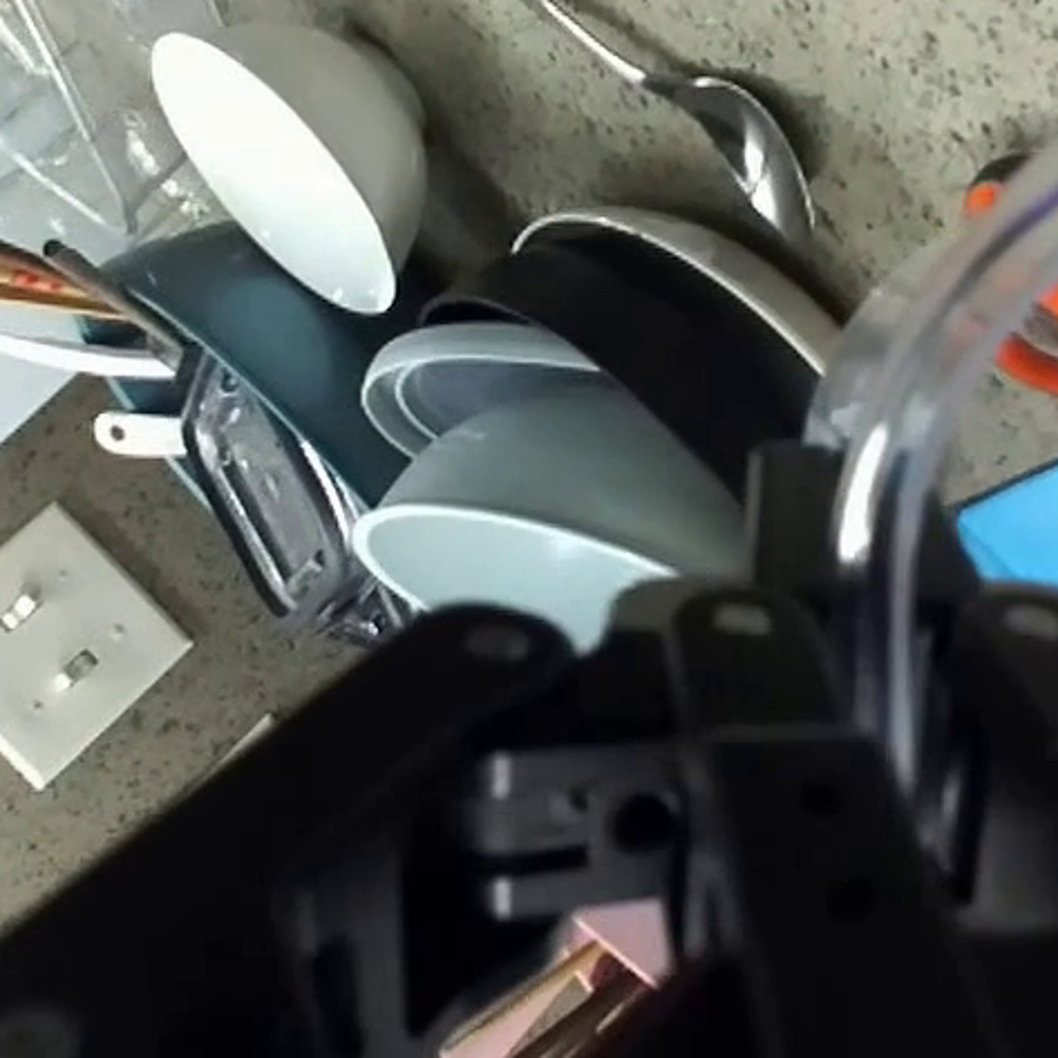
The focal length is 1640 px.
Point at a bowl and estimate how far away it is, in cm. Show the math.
Pixel: (285, 104)
Opposite edges: (206, 33), (410, 238)
Size in pixels = sqrt((410 - 206)**2 + (238 - 33)**2) = 289 px
Actual size ~ 9.8 cm
Depth = focal length * actual size / size in pixels = 1640 * 9.8 / 289 = 55.6 cm
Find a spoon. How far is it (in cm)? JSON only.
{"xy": [712, 97], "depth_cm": 46.1}
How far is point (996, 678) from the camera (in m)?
0.122
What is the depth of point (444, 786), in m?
0.107
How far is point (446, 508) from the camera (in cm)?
49.1
